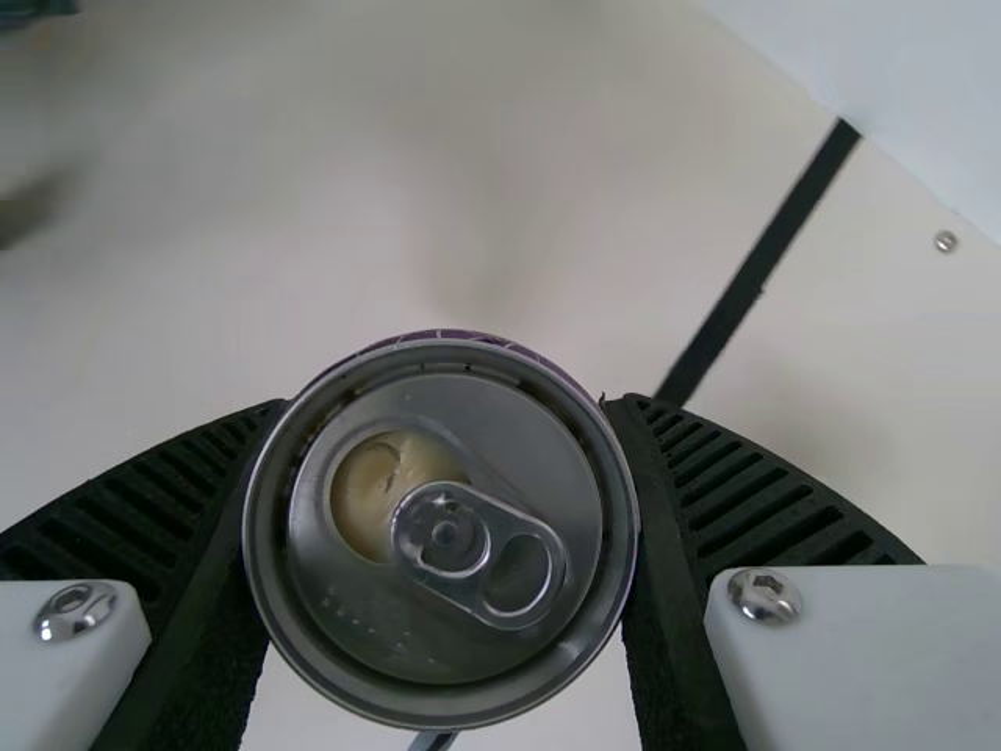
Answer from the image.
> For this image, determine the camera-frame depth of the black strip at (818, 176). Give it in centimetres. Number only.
36.1
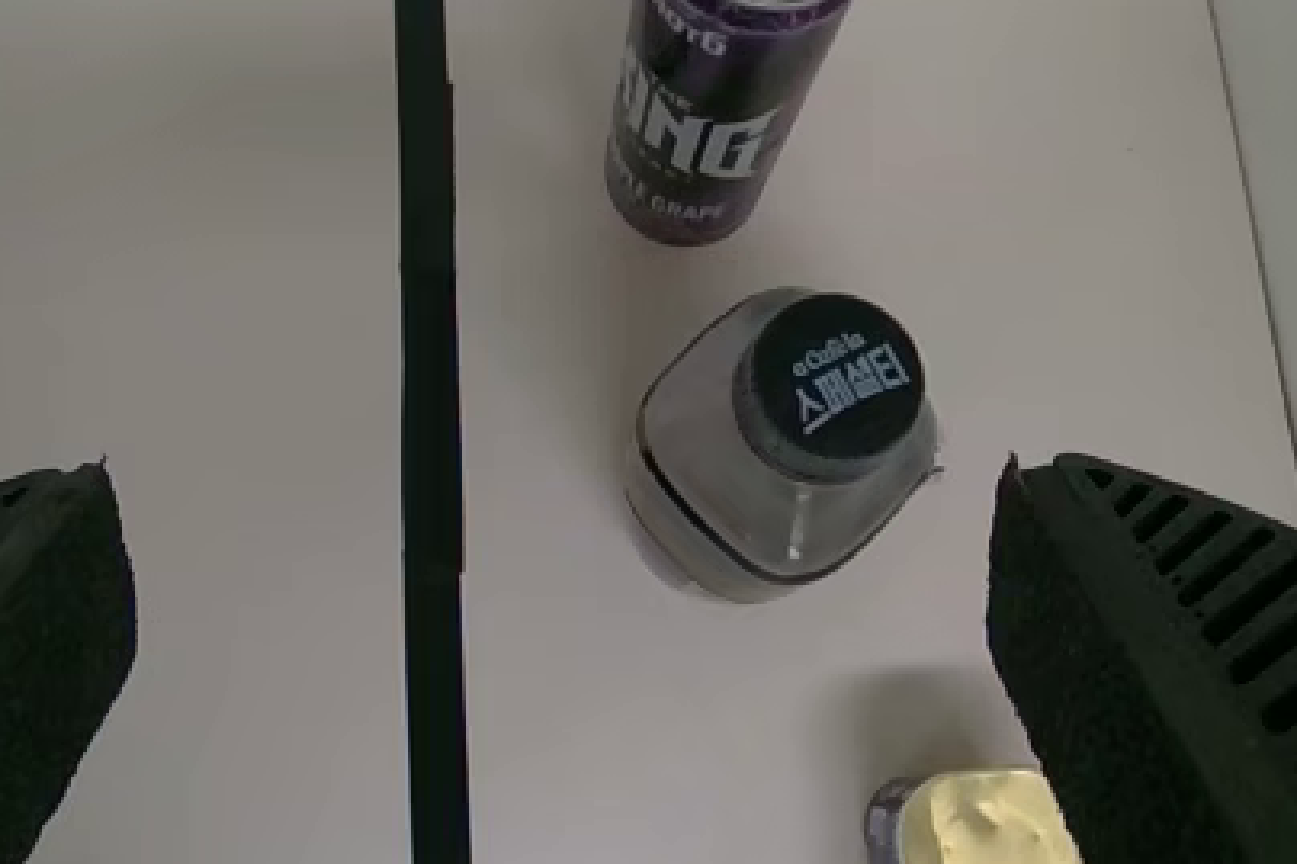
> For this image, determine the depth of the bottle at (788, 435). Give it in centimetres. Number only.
26.8
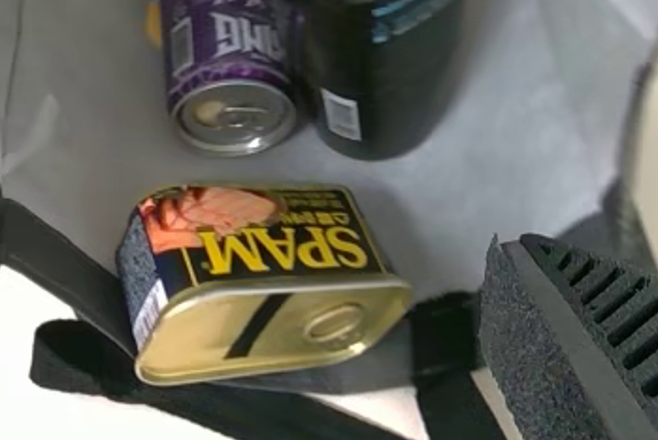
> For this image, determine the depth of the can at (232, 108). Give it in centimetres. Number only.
31.8
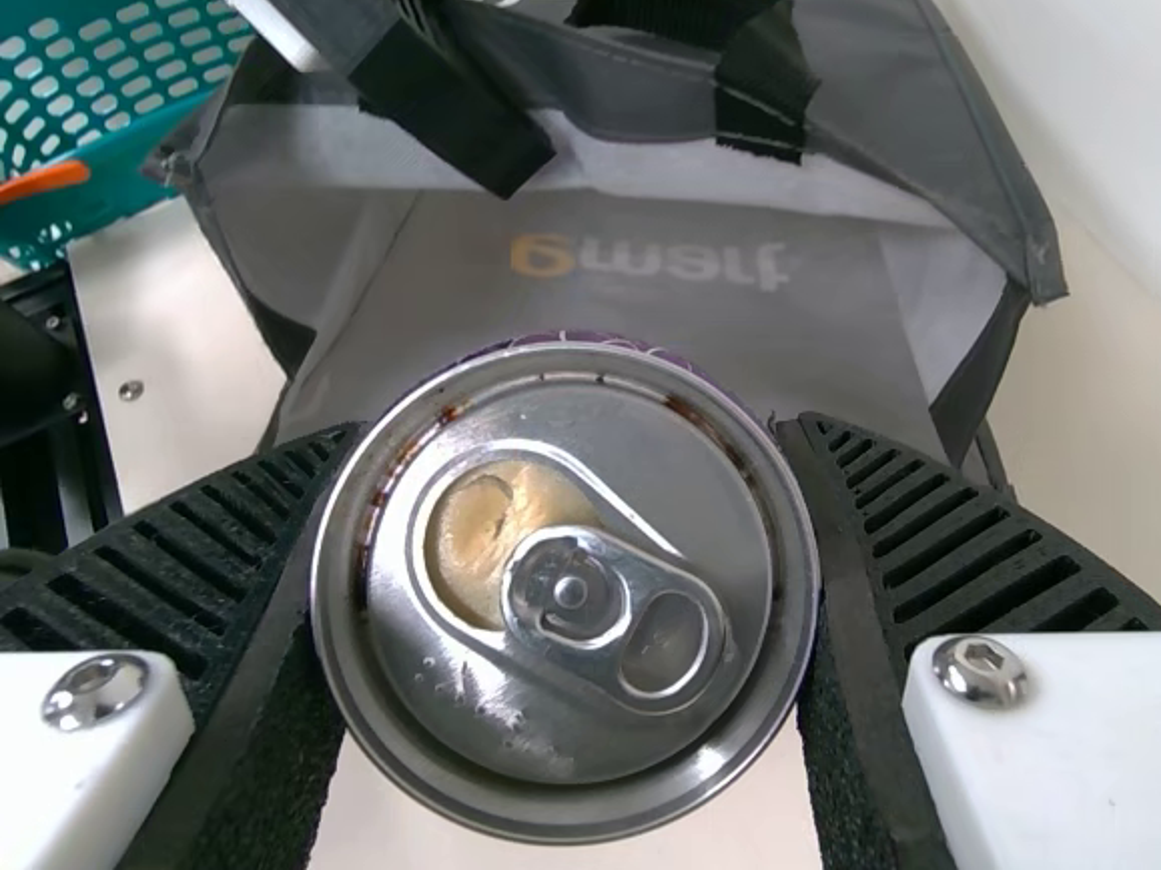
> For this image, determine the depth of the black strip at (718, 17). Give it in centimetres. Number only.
28.4
